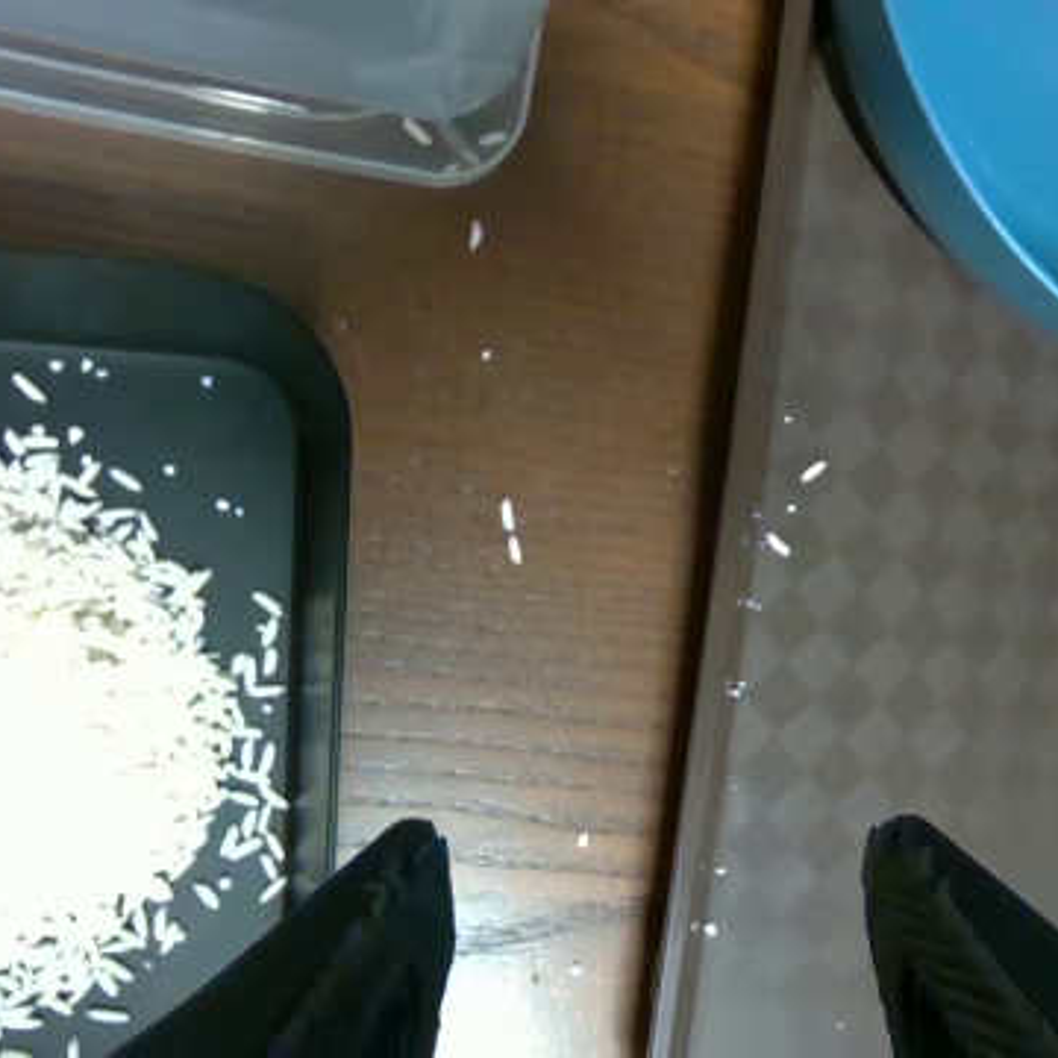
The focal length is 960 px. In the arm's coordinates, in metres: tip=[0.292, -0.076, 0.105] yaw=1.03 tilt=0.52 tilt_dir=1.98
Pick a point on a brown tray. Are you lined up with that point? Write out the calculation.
Brown tray: pixel (1044, 650)
Where the gripper would land: (470, 665)
Error right in the image ≈ 0.147 m
Error up in the image ≈ -0.002 m
Image right, in the arm's axes = (cos(yaw), sin(yaw)) = (cos(1.03), sin(1.03)) = (0.515, 0.857)
Image up, in the arm's axes = (-sin(yaw), cos(yaw)) = (-0.857, 0.515)
Move = error right × image right + error up × image up = 0.147 × (0.515, 0.857) + (-0.002) × (-0.857, 0.515) = (0.077, 0.125) m
New position = tip + move = (0.292, -0.076) + (0.077, 0.125) = (0.369, 0.049) m
Distance to move = √(0.077² + 0.125²) = 0.147 m
Lined up (within 0.02 m)? 0.147 ≥ 0.02, so no
